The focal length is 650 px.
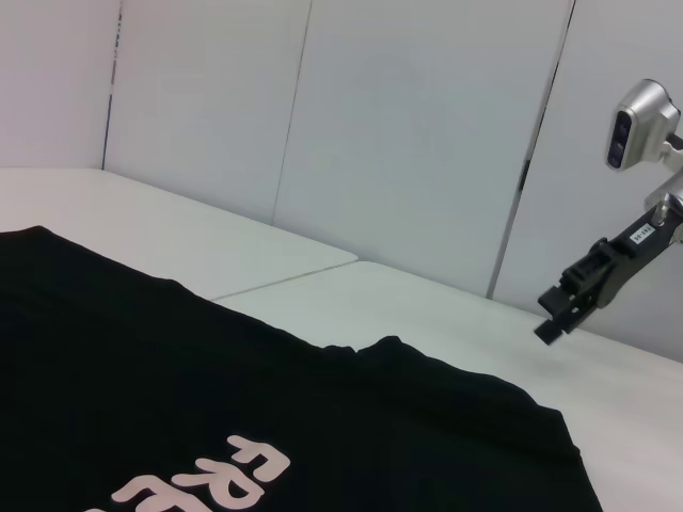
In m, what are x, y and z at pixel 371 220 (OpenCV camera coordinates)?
(0.057, -0.060, 0.971)

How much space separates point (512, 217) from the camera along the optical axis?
875 mm

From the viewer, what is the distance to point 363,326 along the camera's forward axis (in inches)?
27.18

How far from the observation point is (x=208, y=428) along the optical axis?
431 mm

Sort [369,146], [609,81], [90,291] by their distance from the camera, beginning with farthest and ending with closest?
[369,146] > [609,81] > [90,291]

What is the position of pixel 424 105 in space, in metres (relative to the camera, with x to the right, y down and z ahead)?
(0.125, -0.216, 0.908)

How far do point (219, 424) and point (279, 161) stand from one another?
64.6 centimetres

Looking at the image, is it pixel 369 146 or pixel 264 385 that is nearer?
pixel 264 385

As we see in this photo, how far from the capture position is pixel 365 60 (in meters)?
0.937

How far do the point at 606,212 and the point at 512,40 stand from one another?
251mm

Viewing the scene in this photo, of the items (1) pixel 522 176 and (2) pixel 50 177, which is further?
(2) pixel 50 177

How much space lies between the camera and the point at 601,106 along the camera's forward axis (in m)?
0.806

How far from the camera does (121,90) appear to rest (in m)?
1.142

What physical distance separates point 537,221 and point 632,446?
0.381 meters

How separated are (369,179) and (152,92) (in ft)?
1.404

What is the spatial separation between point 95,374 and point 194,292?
8.74 inches

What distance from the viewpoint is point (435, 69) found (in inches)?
35.15

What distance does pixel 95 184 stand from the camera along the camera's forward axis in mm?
1066

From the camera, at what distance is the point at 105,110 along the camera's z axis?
114.7cm

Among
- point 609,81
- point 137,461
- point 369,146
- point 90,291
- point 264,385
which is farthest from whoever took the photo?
point 369,146

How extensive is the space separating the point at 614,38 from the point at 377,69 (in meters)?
0.310

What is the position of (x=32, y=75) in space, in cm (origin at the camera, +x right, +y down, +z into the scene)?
(-46.8, -28.7, 101.9)
